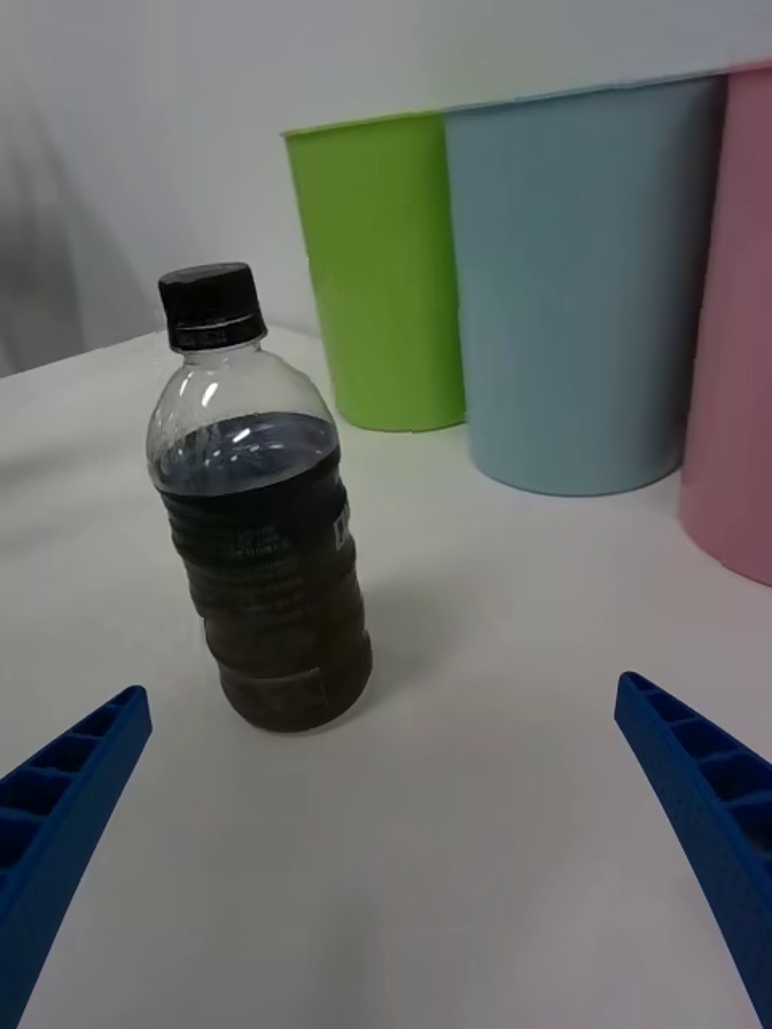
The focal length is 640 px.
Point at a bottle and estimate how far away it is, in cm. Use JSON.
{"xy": [245, 467], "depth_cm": 20.5}
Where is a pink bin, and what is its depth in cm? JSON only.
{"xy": [727, 470], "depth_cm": 30.8}
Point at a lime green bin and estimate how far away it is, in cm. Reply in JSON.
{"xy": [377, 219], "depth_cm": 42.6}
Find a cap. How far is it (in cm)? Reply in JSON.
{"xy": [201, 306], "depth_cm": 19.3}
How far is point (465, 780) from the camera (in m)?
0.240
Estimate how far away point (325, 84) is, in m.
0.594
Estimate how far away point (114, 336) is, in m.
1.300
